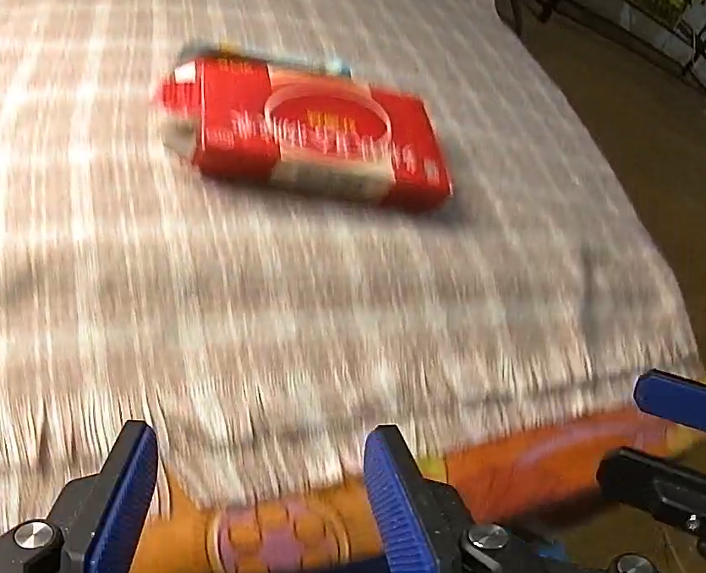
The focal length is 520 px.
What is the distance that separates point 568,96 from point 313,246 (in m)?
1.319

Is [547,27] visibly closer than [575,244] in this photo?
No

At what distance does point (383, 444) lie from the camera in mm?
111

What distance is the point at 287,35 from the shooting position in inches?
13.06

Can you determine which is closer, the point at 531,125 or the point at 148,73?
the point at 148,73

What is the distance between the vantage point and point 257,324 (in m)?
0.209

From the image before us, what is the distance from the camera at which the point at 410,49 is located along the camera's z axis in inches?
15.42

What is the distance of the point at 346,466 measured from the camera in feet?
0.646

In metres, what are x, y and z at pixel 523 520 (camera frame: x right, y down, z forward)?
(0.087, 0.111, 0.228)

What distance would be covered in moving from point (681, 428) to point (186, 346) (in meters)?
0.338

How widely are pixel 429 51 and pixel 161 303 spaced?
0.325m

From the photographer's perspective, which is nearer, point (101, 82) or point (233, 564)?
point (233, 564)

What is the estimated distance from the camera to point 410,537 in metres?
0.085

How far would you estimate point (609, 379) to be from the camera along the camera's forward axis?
292mm

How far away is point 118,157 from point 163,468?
143 millimetres

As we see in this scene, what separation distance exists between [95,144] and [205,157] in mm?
57

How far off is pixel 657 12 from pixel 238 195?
2238mm

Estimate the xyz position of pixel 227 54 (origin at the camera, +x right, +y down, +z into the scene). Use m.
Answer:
(-0.062, -0.124, 0.252)

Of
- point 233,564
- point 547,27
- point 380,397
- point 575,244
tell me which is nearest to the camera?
point 233,564

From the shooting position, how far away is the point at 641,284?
1.166ft

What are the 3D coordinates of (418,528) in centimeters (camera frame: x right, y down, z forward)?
(1.3, 4.2, 8.4)

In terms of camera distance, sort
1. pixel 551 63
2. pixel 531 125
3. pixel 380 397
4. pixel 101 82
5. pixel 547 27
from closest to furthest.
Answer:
pixel 380 397, pixel 101 82, pixel 531 125, pixel 551 63, pixel 547 27

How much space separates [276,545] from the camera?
17.0cm
